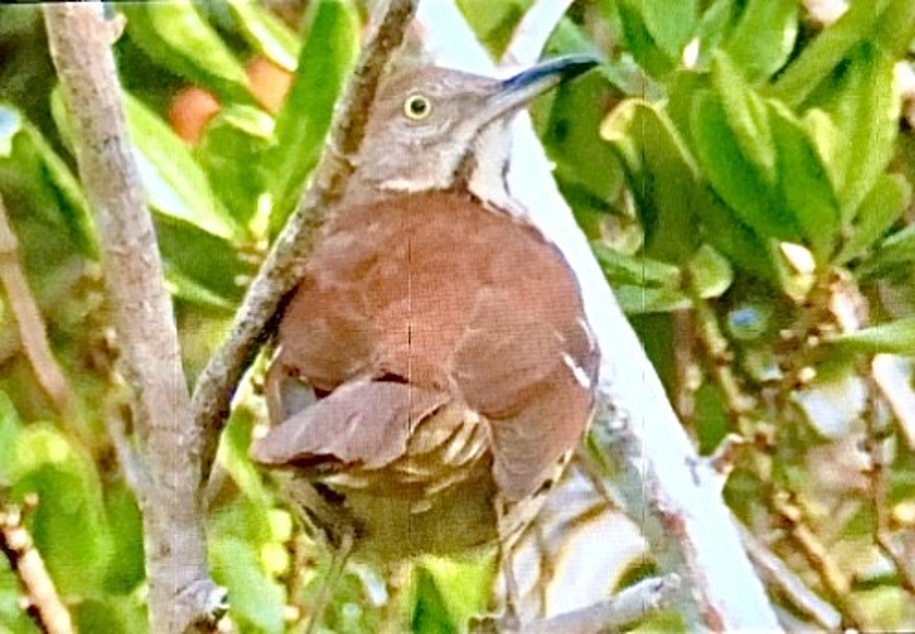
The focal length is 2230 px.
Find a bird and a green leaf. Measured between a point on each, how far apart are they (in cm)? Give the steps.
Bird: pixel (431, 332), depth ≈ 52.3 cm
Green leaf: pixel (164, 168), depth ≈ 53.7 cm
Gap in the image plane ≈ 7.5 cm
Depth gap = 53.7 − 52.3 = 1.4 cm
Total distance = √(gap in the image plane² + depth gap²) = √(7.5² + 1.4²) = 7.6 cm
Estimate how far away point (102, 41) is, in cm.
52.9
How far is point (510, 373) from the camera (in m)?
0.519
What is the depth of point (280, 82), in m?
0.540
